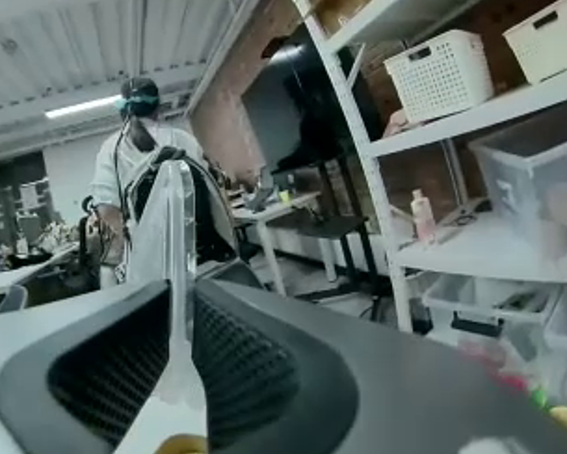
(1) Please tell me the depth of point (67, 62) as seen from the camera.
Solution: About 206.0 centimetres.
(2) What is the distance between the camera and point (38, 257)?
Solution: About 215.7 centimetres.
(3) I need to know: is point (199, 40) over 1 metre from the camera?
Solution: Yep.
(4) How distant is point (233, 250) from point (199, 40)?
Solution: About 306.5 centimetres.
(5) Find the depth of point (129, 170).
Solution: About 86.4 centimetres.
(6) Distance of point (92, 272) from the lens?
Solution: About 210.2 centimetres.
